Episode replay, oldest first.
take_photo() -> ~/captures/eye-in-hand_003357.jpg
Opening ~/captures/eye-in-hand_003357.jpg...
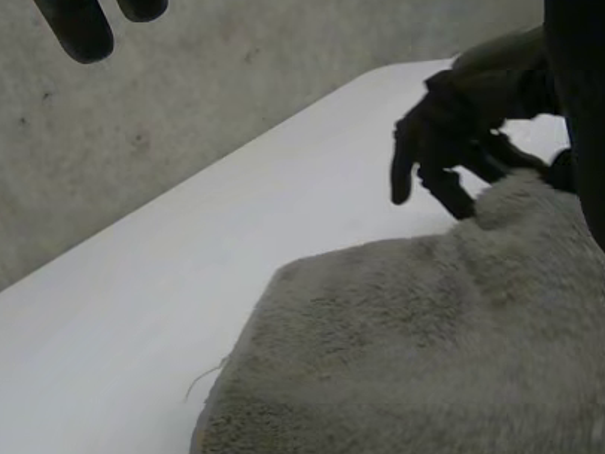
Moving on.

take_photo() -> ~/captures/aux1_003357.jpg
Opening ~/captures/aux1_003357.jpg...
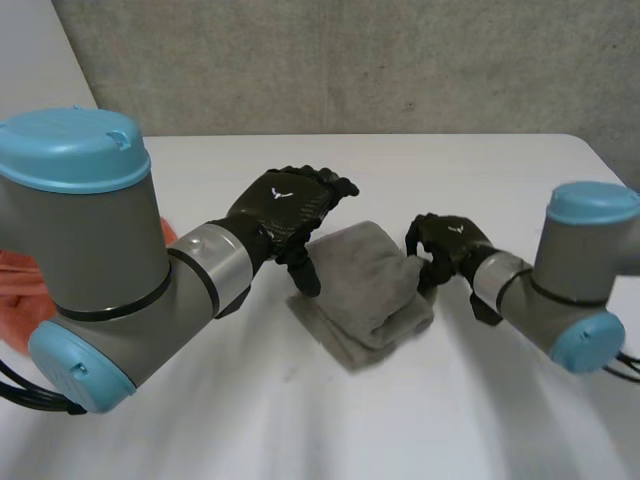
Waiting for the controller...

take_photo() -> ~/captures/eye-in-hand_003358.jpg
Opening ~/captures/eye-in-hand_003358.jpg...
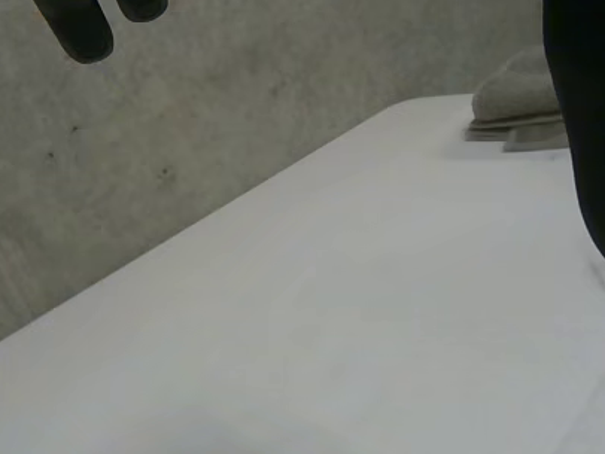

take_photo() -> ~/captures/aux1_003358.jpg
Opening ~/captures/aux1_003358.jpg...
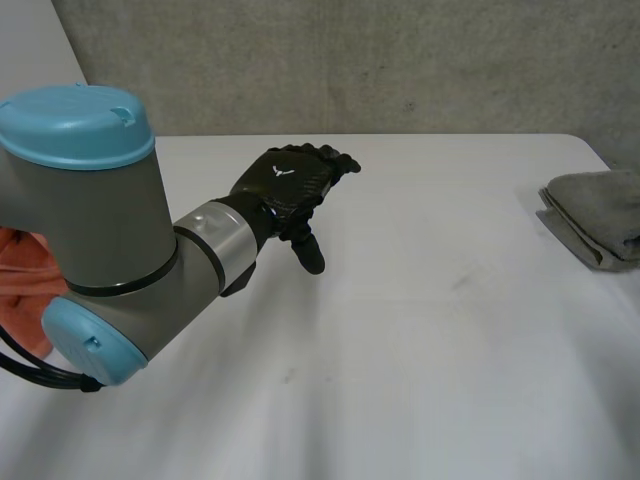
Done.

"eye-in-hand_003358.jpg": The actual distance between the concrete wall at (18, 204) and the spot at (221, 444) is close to 40.1 cm.
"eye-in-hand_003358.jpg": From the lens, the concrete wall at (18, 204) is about 62.5 cm away.
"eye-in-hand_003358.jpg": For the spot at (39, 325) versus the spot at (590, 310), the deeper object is the spot at (39, 325).
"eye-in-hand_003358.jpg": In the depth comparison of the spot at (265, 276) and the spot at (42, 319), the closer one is the spot at (265, 276).
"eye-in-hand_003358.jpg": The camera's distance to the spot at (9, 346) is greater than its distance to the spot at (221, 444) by 24.7 cm.
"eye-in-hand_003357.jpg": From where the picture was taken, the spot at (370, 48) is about 97.3 cm away.
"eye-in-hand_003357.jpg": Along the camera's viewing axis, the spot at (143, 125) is 73.0 cm out.
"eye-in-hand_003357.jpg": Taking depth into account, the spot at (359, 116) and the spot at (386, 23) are 33.2 cm apart.
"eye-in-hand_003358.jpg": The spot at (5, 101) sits 60.5 cm from the camera.
